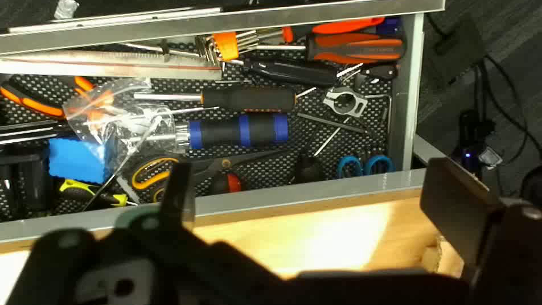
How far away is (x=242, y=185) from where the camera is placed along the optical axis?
0.54 m

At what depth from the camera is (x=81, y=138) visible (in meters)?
0.44

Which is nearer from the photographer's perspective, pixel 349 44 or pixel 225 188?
pixel 349 44

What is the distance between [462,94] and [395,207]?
3.635ft

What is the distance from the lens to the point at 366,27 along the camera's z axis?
458 mm

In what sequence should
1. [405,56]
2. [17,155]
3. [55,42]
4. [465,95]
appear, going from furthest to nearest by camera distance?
[465,95], [405,56], [17,155], [55,42]

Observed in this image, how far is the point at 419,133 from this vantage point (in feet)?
4.69

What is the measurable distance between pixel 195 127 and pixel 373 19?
22.5 cm

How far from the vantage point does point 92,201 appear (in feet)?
1.59

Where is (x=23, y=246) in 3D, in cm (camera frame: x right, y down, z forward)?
(-24.3, 9.3, 39.7)

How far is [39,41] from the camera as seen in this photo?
0.39 meters

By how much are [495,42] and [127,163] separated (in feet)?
4.17

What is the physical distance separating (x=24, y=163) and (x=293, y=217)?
303 millimetres

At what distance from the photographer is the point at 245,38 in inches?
17.63

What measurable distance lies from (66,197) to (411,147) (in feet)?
1.37

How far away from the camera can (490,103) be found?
1.42m

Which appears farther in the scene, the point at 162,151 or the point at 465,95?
the point at 465,95

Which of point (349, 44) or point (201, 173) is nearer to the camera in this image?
point (349, 44)

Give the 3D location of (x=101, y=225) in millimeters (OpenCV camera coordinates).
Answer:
(-175, 75, 420)

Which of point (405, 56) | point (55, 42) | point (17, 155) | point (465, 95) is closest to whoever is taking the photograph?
point (55, 42)

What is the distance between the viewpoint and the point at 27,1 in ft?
3.52

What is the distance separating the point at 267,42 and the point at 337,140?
152 mm

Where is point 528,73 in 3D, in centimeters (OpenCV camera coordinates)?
(84.1, -25.8, 140.0)
